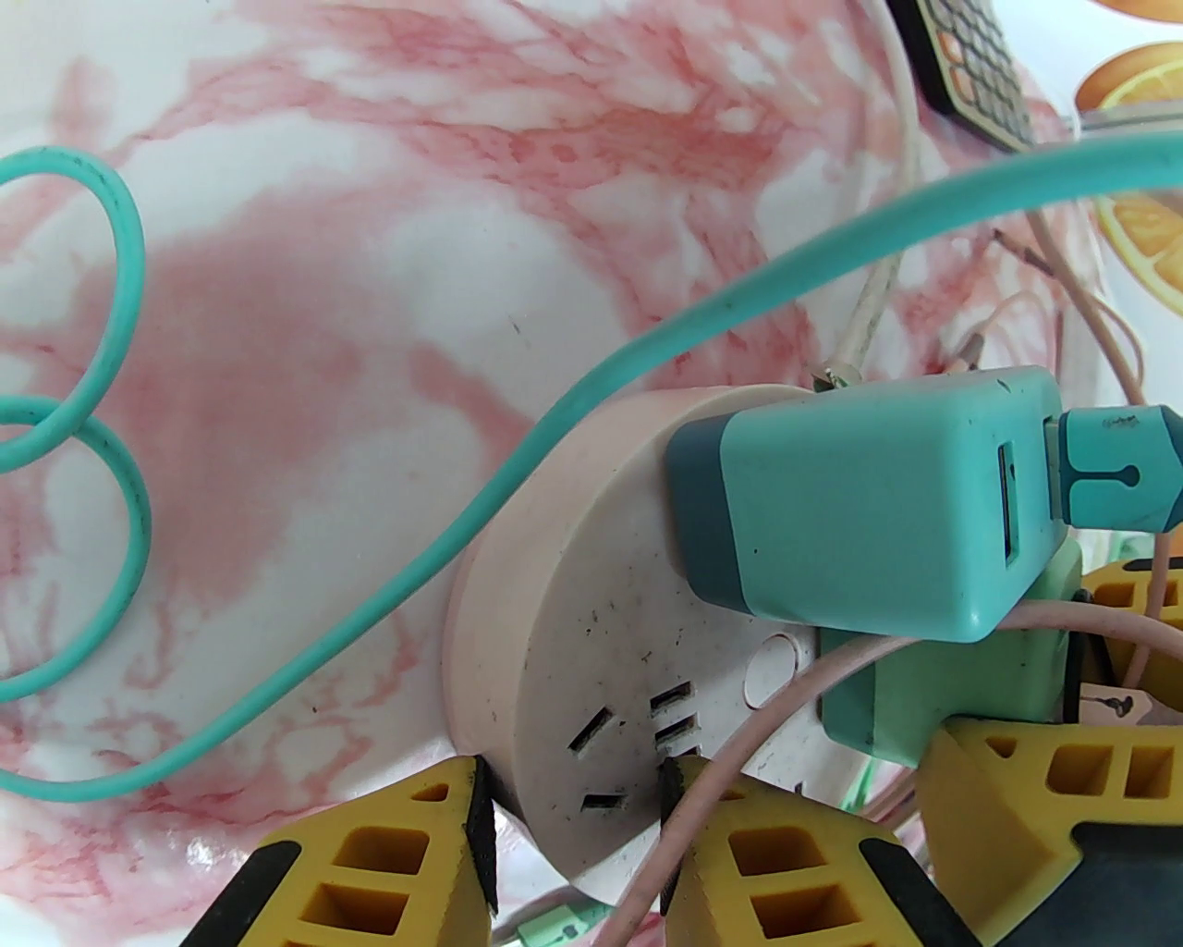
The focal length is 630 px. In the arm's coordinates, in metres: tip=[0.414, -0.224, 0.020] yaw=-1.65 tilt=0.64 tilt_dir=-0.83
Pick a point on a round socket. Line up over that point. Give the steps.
Round socket: pixel (555, 638)
Going straight down, the gripper lands at: (540, 764)
Offset right in the picture ≈ -0.003 m
Offset up in the picture ≈ 0.025 m
Picture right, in the arm's axes = (cos(yaw), sin(yaw)) = (cos(-1.65), sin(-1.65)) = (-0.079, -0.997)
Picture up, in the arm's axes = (-sin(yaw), cos(yaw)) = (0.997, -0.079)
Move = offset right × picture right + offset up × picture up = -0.003 × (-0.079, -0.997) + 0.025 × (0.997, -0.079) = (0.025, 0.001) m
Goal = tip + move = (0.414, -0.224) + (0.025, 0.001) = (0.439, -0.223) m
Distance to move = √(0.025² + 0.001²) = 0.025 m
Lined up already (within 0.02 m)? 0.025 ≥ 0.02, so no
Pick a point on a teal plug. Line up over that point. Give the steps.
Teal plug: pixel (859, 499)
Going straight down, the gripper lands at: (540, 764)
Offset right in the picture ≈ 0.017 m
Offset up in the picture ≈ 0.043 m
Picture right, in the arm's axes = (cos(yaw), sin(yaw)) = (cos(-1.65), sin(-1.65)) = (-0.079, -0.997)
Picture up, in the arm's axes = (-sin(yaw), cos(yaw)) = (0.997, -0.079)
Move = offset right × picture right + offset up × picture up = 0.017 × (-0.079, -0.997) + 0.043 × (0.997, -0.079) = (0.042, -0.020) m
Goal = tip + move = (0.414, -0.224) + (0.042, -0.020) = (0.456, -0.244) m
Distance to move = √(0.042² + (-0.020)²) = 0.047 m
Lined up already (within 0.02 m)? 0.047 ≥ 0.02, so no
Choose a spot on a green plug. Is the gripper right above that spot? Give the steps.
Green plug: pixel (932, 693)
Going straight down, the gripper lands at: (540, 764)
Offset right in the picture ≈ 0.049 m
Offset up in the picture ≈ 0.011 m
Picture right, in the arm's axes = (cos(yaw), sin(yaw)) = (cos(-1.65), sin(-1.65)) = (-0.079, -0.997)
Picture up, in the arm's axes = (-sin(yaw), cos(yaw)) = (0.997, -0.079)
Move = offset right × picture right + offset up × picture up = 0.049 × (-0.079, -0.997) + 0.011 × (0.997, -0.079) = (0.007, -0.050) m
Goal = tip + move = (0.414, -0.224) + (0.007, -0.050) = (0.421, -0.274) m
Distance to move = √(0.007² + (-0.050)²) = 0.050 m
Lined up (within 0.02 m)? 0.050 ≥ 0.02, so no
